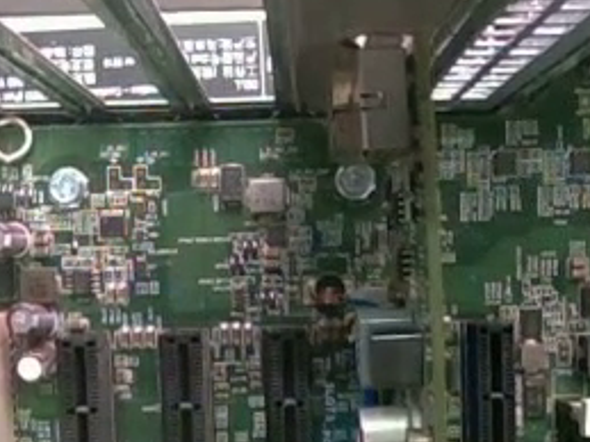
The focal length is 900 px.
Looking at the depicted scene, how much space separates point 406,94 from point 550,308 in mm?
81

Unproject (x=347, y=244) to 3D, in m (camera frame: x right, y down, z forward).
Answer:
(0.011, 0.005, 0.185)

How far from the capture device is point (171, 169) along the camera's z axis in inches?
7.30

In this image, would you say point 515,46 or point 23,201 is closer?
point 515,46

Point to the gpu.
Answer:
(431, 434)

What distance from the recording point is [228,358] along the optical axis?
18.4cm

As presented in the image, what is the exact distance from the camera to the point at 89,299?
0.604ft

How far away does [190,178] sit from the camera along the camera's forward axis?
185 millimetres

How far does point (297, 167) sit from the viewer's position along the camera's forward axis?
0.608 ft

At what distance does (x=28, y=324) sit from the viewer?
175mm

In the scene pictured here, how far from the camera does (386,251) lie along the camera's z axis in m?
0.185

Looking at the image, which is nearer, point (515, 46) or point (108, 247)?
point (515, 46)

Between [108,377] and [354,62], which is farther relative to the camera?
[108,377]

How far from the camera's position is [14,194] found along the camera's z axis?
7.28 inches

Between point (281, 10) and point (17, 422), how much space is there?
0.111m

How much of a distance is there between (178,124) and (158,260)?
0.028m

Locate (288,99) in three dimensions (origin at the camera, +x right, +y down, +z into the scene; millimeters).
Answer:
(-1, -22, 170)

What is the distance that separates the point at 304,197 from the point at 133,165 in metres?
0.035
